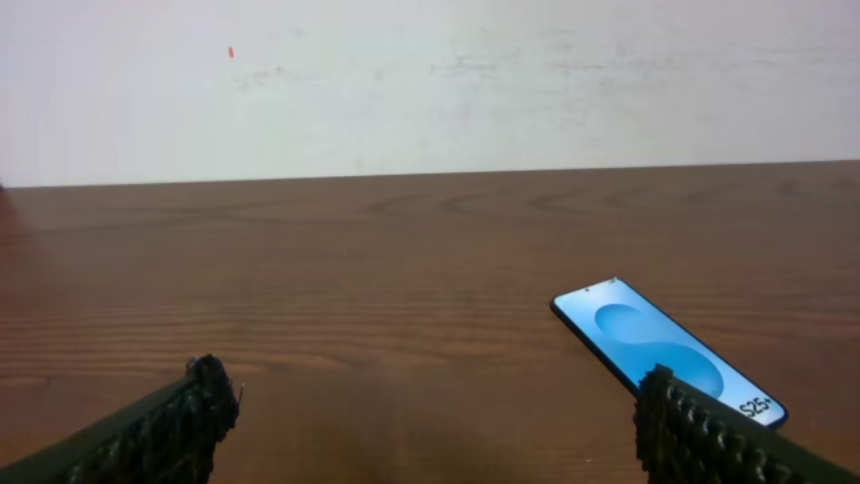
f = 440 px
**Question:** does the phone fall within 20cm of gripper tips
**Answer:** no

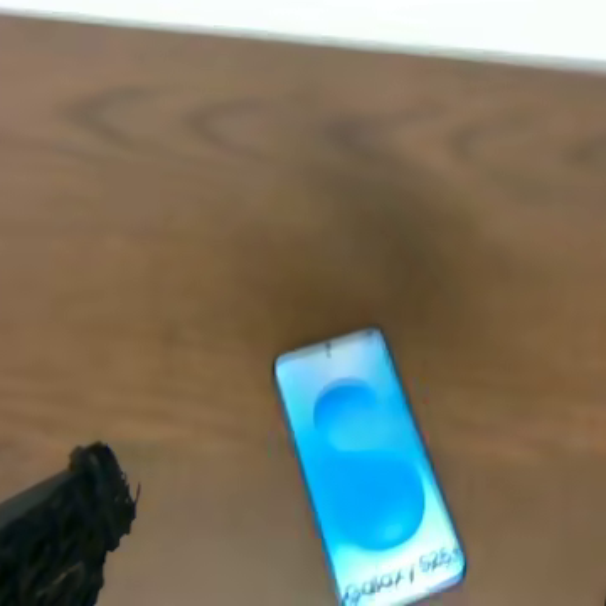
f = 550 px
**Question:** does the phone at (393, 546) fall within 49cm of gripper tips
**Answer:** yes

